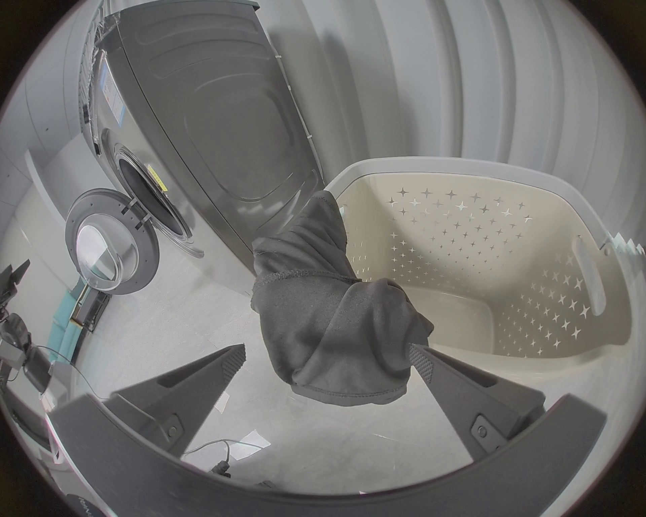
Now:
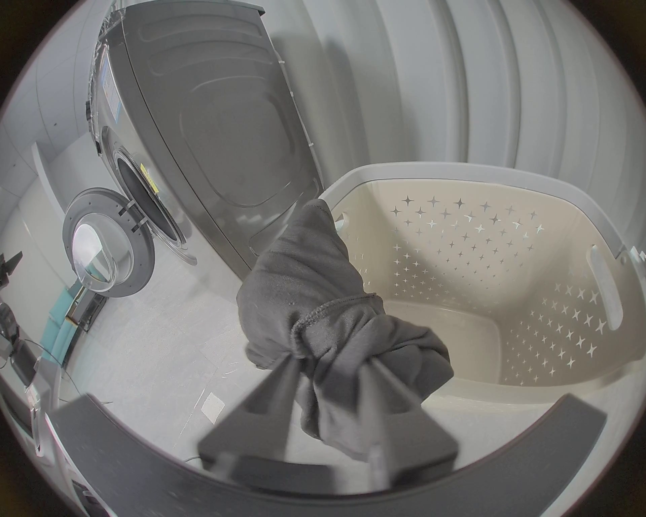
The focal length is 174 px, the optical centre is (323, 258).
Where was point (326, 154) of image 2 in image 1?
[324, 144]
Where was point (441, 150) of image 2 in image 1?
[436, 142]
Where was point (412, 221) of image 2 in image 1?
[407, 211]
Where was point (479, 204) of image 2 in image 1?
[469, 196]
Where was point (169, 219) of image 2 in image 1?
[175, 214]
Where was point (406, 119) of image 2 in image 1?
[402, 109]
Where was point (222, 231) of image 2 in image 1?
[230, 225]
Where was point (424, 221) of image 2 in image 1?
[418, 211]
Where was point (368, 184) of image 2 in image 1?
[366, 178]
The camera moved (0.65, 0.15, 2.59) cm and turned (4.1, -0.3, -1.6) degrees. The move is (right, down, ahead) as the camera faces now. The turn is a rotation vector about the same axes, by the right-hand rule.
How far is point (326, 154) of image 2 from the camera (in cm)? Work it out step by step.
Match in image 1: (324, 144)
Lens distortion: too large to triangulate
Depth ≈ 58.8 cm
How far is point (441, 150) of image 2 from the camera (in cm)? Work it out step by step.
Match in image 1: (436, 142)
Lens distortion: too large to triangulate
Depth ≈ 43.5 cm
